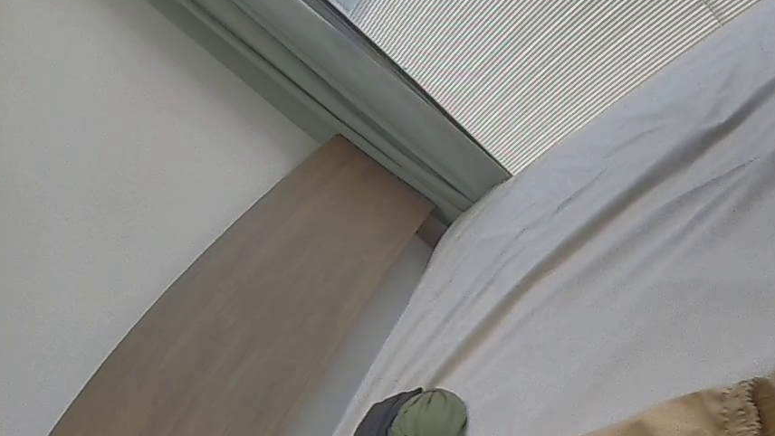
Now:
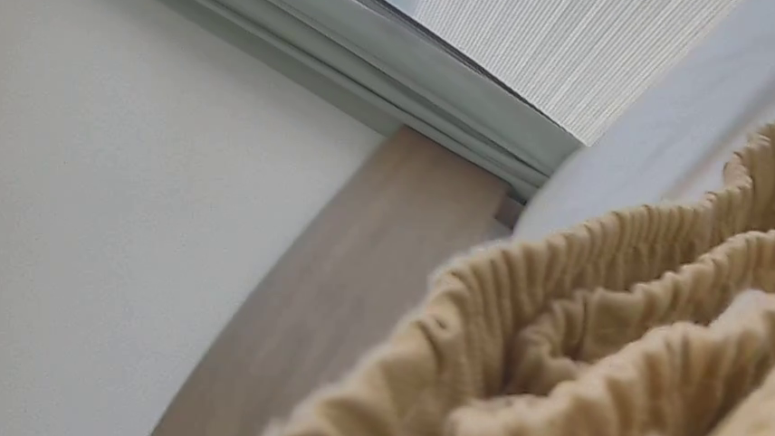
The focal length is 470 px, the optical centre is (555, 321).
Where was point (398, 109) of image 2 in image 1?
[334, 118]
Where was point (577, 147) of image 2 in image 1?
[502, 177]
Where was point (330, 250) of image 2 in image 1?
[252, 250]
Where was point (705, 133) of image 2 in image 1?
[612, 188]
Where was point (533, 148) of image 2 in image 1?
[461, 173]
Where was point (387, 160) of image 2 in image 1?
[319, 168]
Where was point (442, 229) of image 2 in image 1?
[363, 241]
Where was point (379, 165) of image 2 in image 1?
[310, 171]
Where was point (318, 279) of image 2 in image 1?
[238, 279]
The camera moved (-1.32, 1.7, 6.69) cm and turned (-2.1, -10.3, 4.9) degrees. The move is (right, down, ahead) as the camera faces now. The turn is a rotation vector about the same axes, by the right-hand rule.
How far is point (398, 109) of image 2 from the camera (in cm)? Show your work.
Same point in image 1: (334, 118)
Lens distortion: too large to triangulate
Estimated depth ≈ 127.7 cm
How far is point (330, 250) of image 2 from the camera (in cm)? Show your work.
Same point in image 1: (252, 250)
Lens distortion: too large to triangulate
Estimated depth ≈ 106.6 cm
